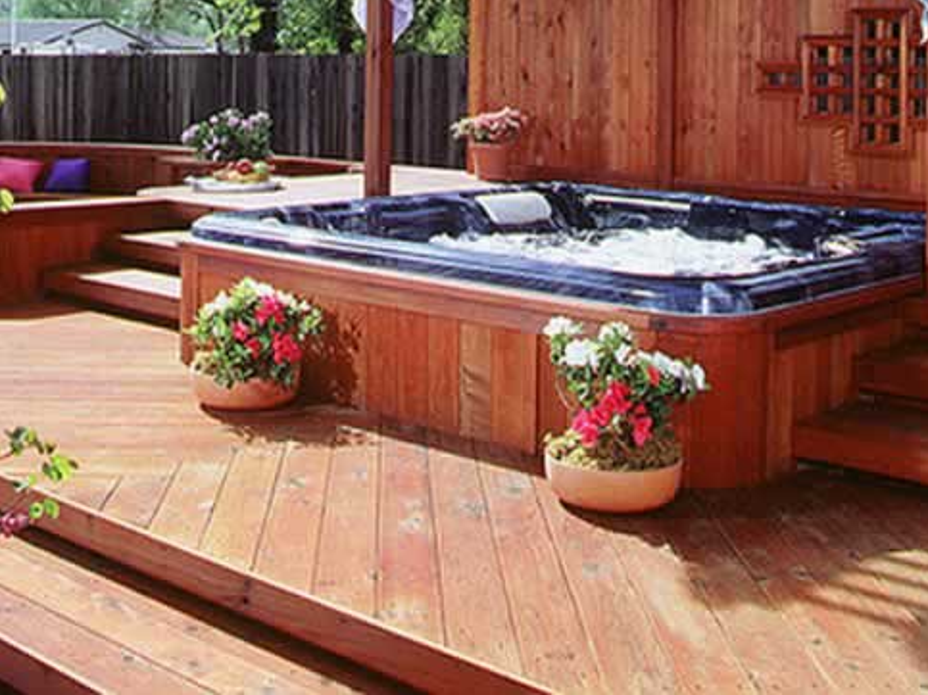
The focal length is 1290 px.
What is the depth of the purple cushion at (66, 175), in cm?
1000.0
